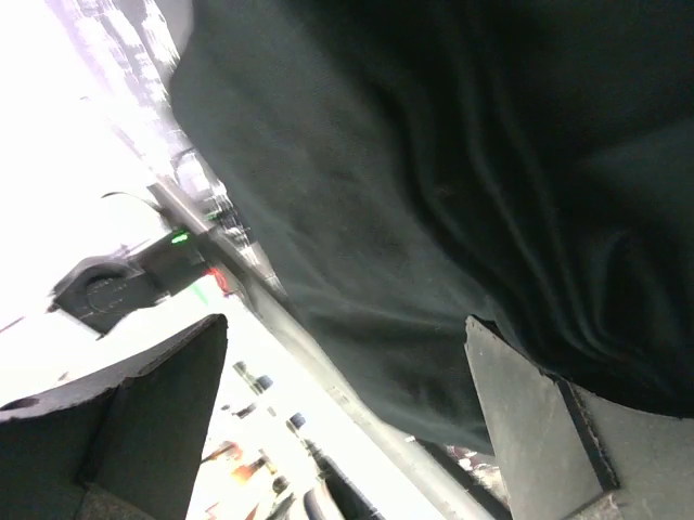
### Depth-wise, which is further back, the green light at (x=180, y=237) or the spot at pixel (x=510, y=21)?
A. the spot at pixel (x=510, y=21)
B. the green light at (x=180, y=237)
B

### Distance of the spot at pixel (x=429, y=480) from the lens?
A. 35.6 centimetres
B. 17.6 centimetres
A

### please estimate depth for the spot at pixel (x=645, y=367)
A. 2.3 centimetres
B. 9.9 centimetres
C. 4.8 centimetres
B

